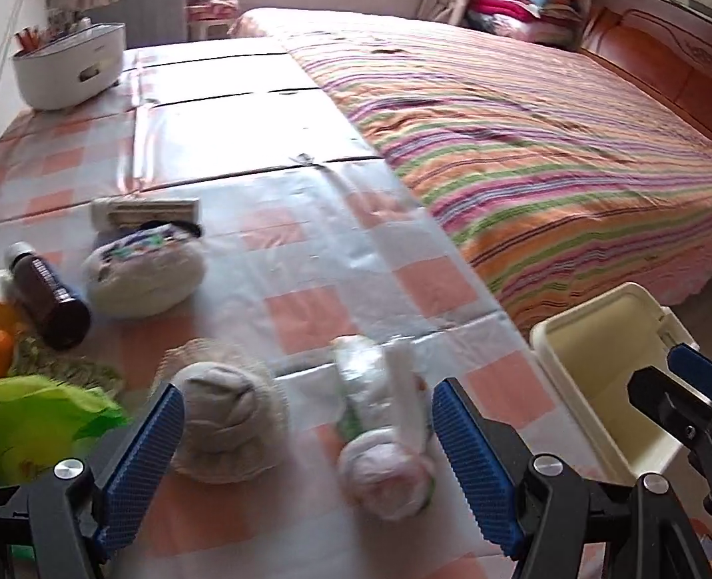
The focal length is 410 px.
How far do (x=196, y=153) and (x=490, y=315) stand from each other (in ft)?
1.211

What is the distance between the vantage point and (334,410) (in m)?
0.251

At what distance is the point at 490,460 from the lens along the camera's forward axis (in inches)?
3.35

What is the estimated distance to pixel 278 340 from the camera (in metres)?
0.281

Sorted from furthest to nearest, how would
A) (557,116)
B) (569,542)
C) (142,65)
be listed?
(557,116) → (142,65) → (569,542)

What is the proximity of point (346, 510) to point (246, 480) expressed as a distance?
0.059 meters

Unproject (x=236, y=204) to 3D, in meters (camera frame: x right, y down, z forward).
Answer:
(-0.115, -0.083, 0.381)

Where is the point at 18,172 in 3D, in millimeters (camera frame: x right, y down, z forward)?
(-426, -150, 376)

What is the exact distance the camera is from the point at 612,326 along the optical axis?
0.400 meters

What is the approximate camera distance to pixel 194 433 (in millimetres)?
194

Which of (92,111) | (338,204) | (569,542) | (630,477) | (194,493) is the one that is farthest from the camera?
(92,111)

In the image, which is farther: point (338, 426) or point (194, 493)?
point (338, 426)

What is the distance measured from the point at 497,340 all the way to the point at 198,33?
7.705ft

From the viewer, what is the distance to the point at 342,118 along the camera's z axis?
560mm

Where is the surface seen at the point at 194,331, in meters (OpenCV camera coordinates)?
(-0.114, 0.031, 0.274)

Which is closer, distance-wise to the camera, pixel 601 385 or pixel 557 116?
pixel 601 385

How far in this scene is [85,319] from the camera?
0.240 metres

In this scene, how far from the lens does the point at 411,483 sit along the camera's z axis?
0.172 m

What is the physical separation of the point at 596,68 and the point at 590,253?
1864 millimetres

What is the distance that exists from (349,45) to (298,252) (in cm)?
78.2

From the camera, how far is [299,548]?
188 millimetres

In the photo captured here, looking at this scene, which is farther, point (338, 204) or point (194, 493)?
point (338, 204)

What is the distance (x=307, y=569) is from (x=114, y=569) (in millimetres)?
106
